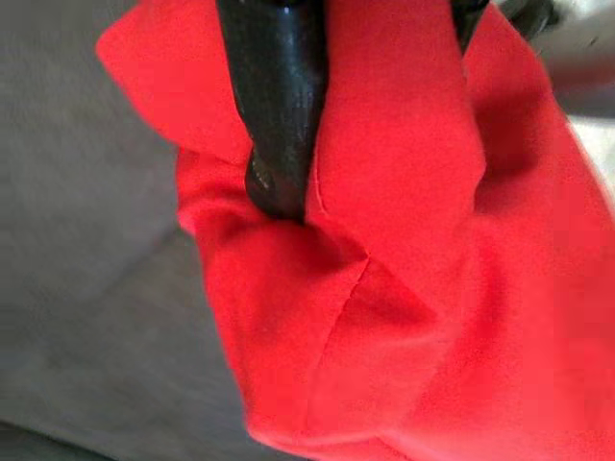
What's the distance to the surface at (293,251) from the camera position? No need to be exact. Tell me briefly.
Depth: 7 cm.

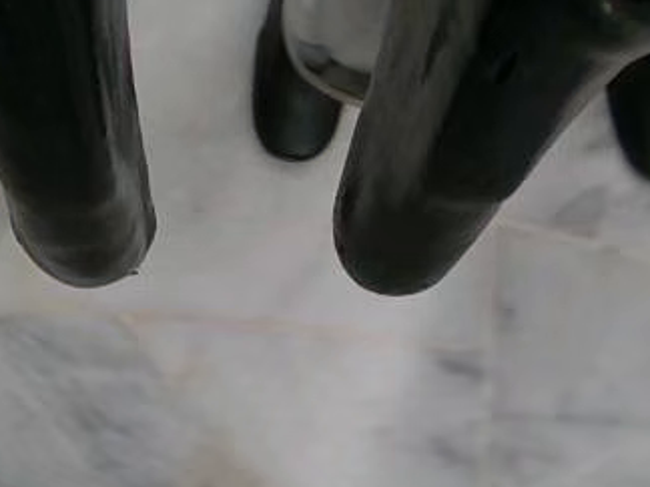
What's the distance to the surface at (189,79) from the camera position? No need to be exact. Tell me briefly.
Depth: 60 cm.

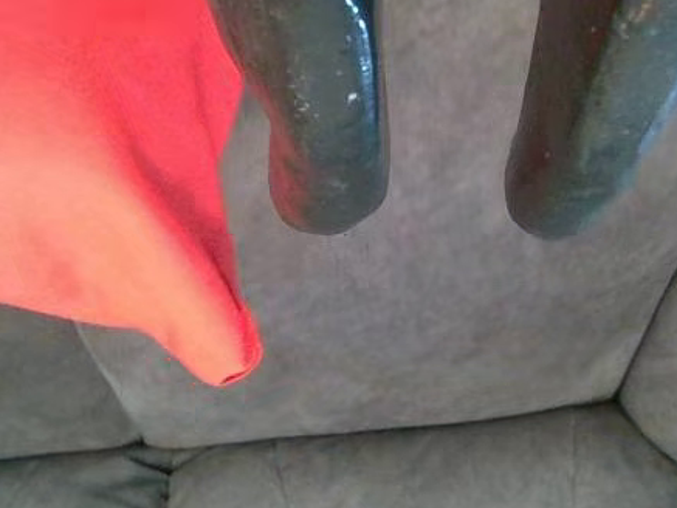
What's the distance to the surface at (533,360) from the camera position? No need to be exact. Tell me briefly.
Depth: 52 cm.

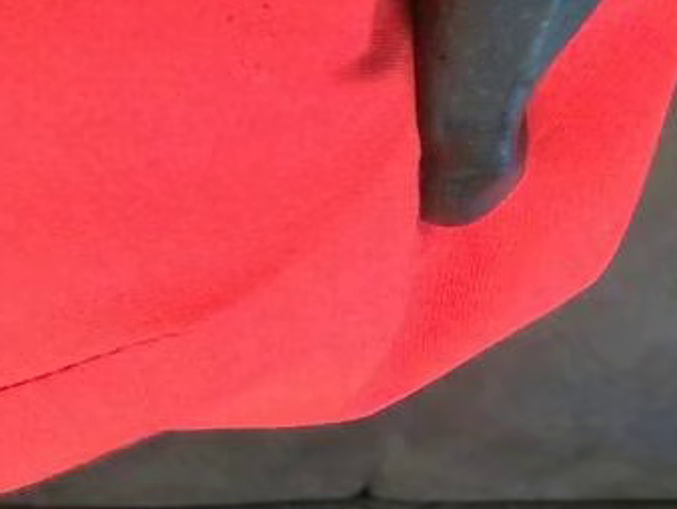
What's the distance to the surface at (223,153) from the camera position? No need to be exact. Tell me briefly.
Depth: 6 cm.

